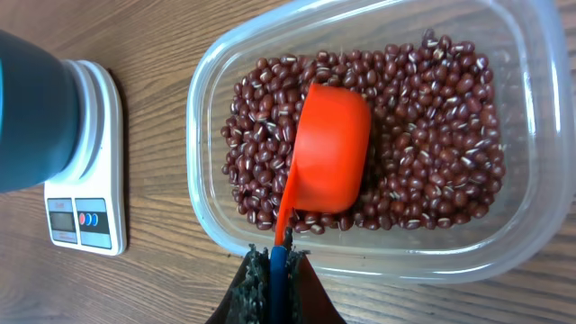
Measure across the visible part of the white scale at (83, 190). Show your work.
Real size ~ 21.0 cm
Opposite edges: (79, 62), (86, 250)
Size in pixels = sqrt((86 - 79)**2 + (250 - 62)**2) = 188 px
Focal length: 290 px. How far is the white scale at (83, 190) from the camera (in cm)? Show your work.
Depth = focal length * real size / size in pixels = 290 * 21.0 / 188 = 32.4 cm
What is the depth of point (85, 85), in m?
0.30
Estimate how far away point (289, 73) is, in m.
0.15
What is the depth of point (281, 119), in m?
0.15
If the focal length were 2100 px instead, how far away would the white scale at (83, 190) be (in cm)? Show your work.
Depth = focal length * real size / size in pixels = 2100 * 21.0 / 188 = 234.6 cm
